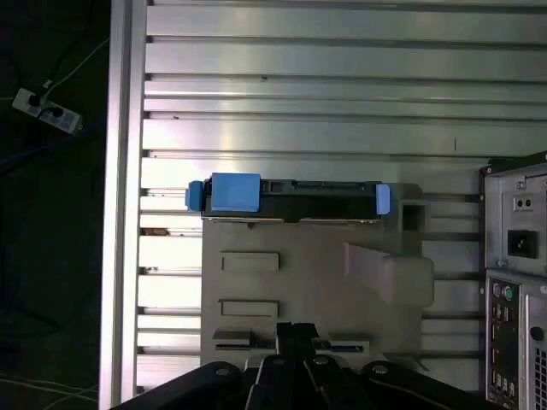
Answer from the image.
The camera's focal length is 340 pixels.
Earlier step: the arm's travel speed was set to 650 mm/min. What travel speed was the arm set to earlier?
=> 650 mm/min
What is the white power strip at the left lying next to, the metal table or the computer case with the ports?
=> The metal table
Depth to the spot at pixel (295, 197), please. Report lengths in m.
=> ~0.19m
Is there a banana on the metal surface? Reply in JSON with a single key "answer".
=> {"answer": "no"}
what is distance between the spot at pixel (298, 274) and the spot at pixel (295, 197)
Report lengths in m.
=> ~0.16m
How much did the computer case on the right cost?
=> Can't tell from the photo
